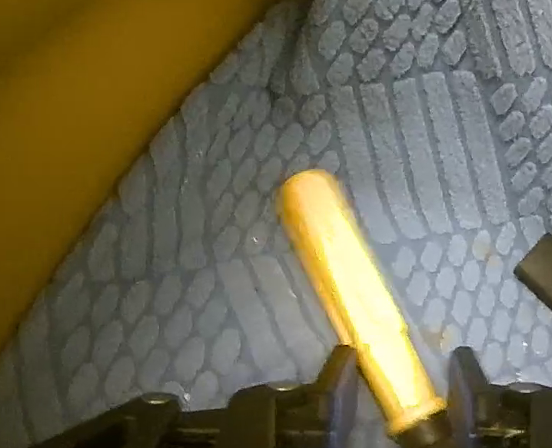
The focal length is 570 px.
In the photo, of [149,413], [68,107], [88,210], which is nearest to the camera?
[149,413]

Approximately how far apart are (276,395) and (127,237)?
9.7 cm

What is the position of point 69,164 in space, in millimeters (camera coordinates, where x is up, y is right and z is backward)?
(17, -62, -164)

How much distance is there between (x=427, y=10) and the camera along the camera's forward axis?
178mm

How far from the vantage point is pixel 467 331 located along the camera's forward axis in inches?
7.85

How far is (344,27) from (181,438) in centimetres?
14.1

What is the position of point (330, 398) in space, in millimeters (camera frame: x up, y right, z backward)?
(-34, 10, -110)

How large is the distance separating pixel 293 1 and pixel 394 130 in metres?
0.060

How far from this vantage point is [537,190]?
0.204 meters

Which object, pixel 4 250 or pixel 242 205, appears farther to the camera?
pixel 242 205

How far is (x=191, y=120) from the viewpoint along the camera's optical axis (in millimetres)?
195

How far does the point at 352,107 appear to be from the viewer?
20.3 centimetres

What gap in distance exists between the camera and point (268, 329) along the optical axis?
0.623 feet

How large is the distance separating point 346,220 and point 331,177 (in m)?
0.017

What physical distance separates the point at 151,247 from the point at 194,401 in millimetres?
51

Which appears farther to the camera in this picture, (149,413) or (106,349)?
(106,349)

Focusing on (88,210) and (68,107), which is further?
(88,210)

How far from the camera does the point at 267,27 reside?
7.85 inches

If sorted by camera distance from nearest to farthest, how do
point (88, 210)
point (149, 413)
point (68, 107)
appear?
point (149, 413) < point (68, 107) < point (88, 210)

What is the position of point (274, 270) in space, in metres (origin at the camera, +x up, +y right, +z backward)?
(-0.016, -0.001, -0.199)

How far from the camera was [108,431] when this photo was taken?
0.298 feet

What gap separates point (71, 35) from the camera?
14.0 centimetres

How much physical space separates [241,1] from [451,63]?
7.6 centimetres
